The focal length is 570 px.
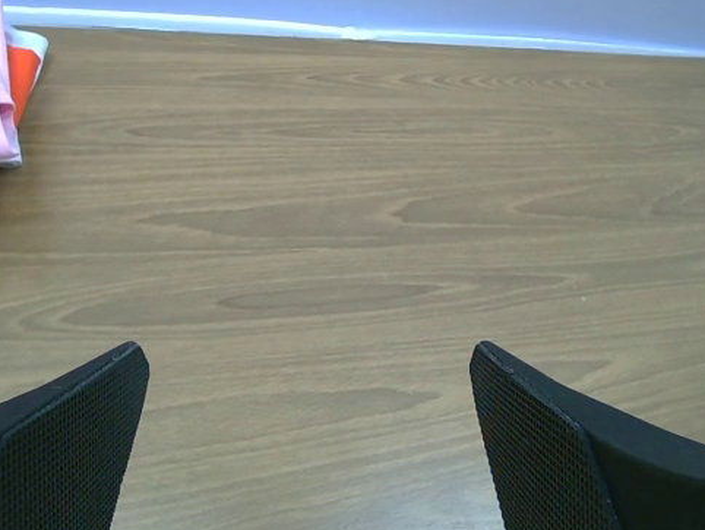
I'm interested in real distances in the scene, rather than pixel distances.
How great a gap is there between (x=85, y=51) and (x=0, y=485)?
0.499 metres

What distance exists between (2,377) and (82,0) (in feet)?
1.250

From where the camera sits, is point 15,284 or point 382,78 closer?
point 15,284

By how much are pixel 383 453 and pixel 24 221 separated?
28.0cm

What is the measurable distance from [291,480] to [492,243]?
0.242 meters

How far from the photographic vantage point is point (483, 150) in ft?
1.709

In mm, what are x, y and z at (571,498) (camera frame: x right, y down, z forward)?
(35, 37, 90)

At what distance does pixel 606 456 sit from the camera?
0.079 m

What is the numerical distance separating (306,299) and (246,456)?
11.3 cm

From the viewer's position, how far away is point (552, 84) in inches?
24.10

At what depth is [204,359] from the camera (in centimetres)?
34.2

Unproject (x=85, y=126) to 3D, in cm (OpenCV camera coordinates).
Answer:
(-20.8, -10.8, 43.9)

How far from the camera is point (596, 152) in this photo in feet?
1.813

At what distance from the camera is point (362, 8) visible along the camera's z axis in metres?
0.596

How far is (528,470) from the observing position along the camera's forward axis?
109 mm

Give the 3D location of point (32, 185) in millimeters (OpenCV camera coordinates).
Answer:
(-226, -56, 395)

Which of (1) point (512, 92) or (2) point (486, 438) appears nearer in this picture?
(2) point (486, 438)

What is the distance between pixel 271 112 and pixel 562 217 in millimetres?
262

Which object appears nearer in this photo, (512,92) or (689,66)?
(512,92)

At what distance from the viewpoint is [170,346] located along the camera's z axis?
343 millimetres

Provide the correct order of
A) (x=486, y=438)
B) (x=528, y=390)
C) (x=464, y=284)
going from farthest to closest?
1. (x=464, y=284)
2. (x=486, y=438)
3. (x=528, y=390)

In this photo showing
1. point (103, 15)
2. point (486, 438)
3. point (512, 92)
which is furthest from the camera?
point (512, 92)

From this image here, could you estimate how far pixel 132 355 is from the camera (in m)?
0.138
